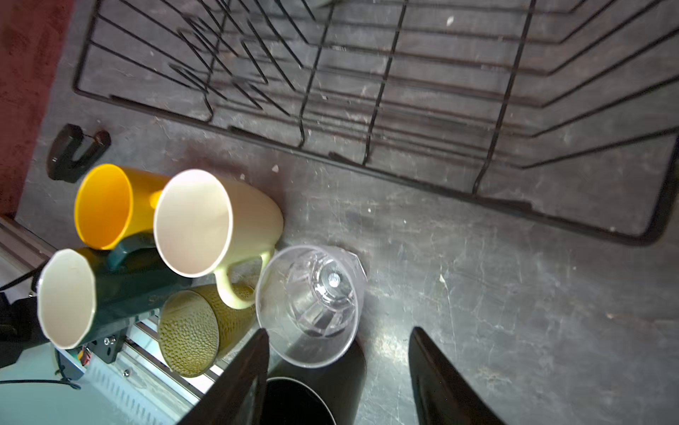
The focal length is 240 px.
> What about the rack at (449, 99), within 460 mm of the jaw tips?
yes
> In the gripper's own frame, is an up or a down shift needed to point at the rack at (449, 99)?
up
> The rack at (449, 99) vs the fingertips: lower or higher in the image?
higher
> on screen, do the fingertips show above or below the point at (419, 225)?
below
